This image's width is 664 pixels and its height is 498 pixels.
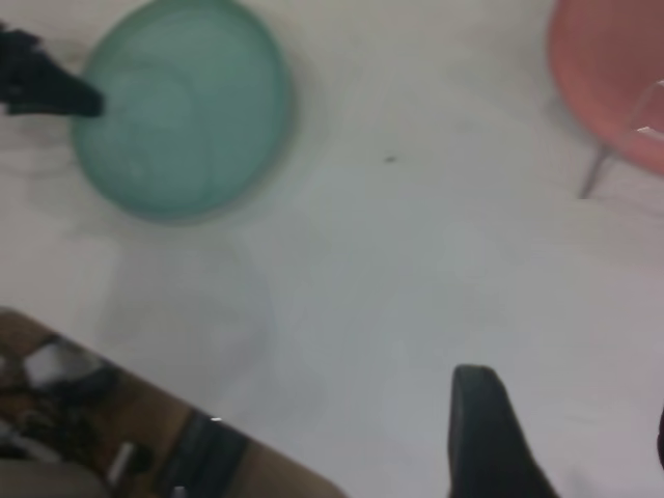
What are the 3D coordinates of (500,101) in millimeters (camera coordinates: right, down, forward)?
(139, -123, 509)

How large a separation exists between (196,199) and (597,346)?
32.6 centimetres

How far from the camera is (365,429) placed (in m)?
0.444

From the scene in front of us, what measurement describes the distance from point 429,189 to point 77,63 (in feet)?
1.238

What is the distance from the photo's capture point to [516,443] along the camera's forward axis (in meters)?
0.096

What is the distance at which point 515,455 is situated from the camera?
3.63 inches

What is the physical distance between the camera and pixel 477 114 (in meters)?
0.510

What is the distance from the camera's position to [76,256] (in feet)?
1.804

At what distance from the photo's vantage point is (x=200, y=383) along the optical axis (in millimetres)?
484

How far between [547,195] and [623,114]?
0.243ft

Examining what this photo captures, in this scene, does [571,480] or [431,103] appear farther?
[431,103]

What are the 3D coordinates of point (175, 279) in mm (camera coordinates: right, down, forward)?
(-124, 21, 520)

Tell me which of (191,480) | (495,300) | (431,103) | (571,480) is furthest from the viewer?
(191,480)

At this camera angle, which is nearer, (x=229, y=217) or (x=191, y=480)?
(x=229, y=217)

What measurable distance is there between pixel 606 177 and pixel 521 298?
0.366 feet

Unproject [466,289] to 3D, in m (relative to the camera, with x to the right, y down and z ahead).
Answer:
(0.102, 0.026, 0.462)

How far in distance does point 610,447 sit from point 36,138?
1.807ft

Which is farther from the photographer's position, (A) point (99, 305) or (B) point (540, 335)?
(A) point (99, 305)

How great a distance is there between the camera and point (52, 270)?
551 millimetres

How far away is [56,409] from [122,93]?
985 millimetres

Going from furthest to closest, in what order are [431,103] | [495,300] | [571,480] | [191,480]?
[191,480]
[431,103]
[495,300]
[571,480]

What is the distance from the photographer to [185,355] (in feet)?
1.625

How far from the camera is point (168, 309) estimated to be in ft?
1.681
